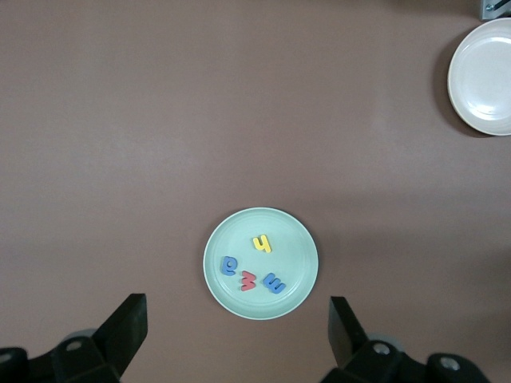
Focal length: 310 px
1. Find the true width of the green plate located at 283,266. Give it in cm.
19.9 centimeters.
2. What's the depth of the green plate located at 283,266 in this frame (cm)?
56.1 centimeters.
